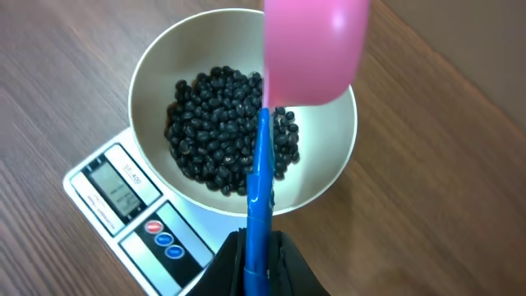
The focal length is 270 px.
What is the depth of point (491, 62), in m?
0.395
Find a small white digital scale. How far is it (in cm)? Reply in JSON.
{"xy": [163, 234], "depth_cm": 23.2}
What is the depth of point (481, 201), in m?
0.320
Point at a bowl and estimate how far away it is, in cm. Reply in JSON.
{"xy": [216, 38], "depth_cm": 23.3}
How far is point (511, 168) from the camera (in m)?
0.343
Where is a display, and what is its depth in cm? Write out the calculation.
Location: (125, 201)
Edges: (98, 168), (132, 209)
Apparent size = √((132 - 98)² + (209 - 168)²) = 53 px
True size ≈ 5.0 cm
Distance from the camera = focal length × true size / apparent size = 270 × 5.0 / 53 = 25.5 cm
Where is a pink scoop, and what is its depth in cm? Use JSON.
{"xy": [315, 28], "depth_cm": 10.3}
